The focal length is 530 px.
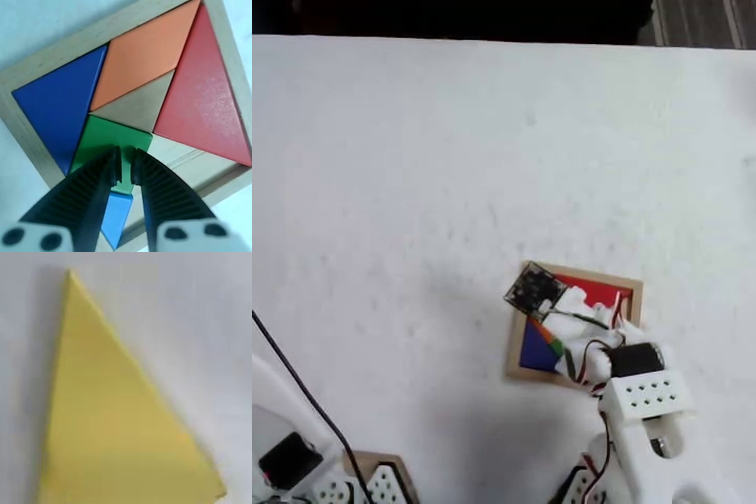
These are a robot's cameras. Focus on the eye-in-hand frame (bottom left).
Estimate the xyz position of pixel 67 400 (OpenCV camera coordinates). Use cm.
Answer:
(-1.6, 0.6, 14.4)

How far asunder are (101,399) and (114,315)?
0.023 metres

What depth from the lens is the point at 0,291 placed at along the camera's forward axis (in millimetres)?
138

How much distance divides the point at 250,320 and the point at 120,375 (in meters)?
0.036

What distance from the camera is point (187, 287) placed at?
0.458 ft

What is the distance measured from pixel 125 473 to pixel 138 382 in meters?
0.026

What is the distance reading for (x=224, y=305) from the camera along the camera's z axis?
5.54 inches

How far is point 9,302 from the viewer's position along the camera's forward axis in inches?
5.44

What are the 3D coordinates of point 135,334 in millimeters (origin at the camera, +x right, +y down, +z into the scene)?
(3, -11, 141)

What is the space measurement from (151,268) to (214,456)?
53 mm

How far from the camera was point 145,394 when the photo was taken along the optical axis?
14.4 centimetres

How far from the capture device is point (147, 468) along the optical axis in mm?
148

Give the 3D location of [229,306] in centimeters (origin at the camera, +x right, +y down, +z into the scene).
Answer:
(2.6, -1.8, 14.1)

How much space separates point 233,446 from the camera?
0.484 feet

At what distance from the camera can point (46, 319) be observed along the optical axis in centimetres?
13.9

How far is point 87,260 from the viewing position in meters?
0.137
